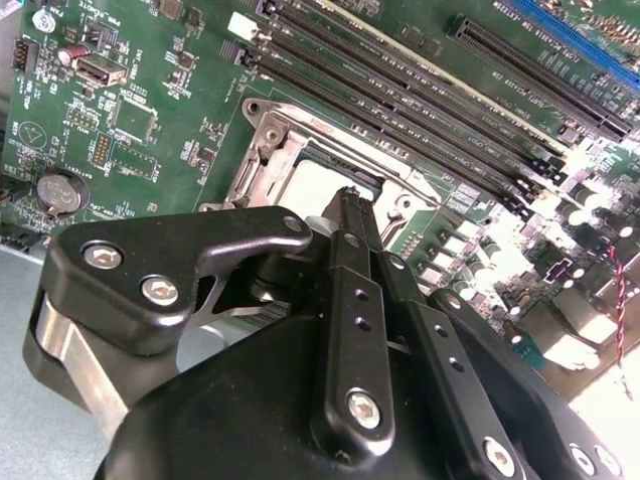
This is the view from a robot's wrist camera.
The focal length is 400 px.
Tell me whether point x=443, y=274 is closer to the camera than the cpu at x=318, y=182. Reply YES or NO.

NO.

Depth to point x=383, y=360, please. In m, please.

0.079 m.

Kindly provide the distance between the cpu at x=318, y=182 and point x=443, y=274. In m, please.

I get 0.087 m.

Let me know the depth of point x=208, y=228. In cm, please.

Maybe 9.7 cm.

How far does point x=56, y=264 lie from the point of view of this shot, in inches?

Point x=56, y=264 sits about 2.7 in away.

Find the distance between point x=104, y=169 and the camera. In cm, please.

That's 18.7 cm.

